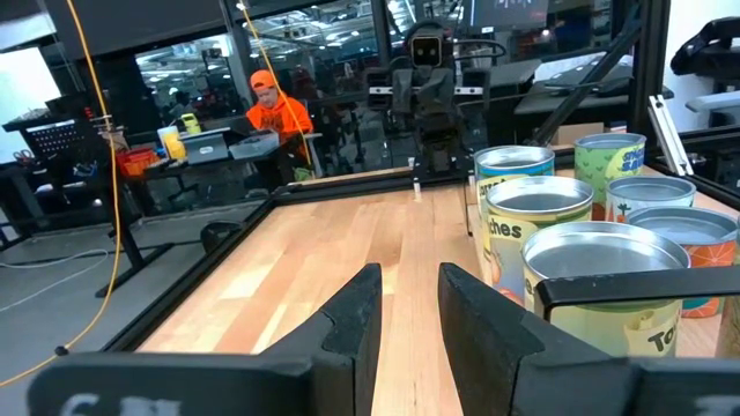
The can @ x=594, y=247, left of the hand or right of it?
Right
Would the can @ x=594, y=247 remain out ahead of the end effector after it moves 1 inch forward? (Y/N)
Y
